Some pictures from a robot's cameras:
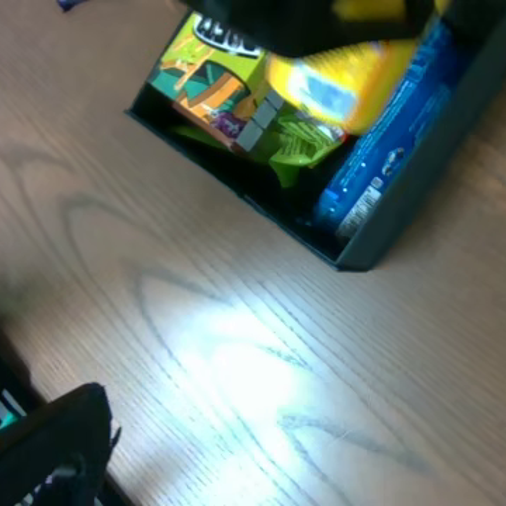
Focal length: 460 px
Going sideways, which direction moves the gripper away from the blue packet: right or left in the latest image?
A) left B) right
A) left
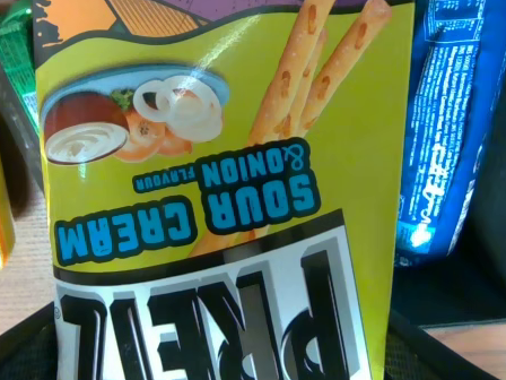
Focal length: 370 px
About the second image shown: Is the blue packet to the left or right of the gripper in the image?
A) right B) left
A) right
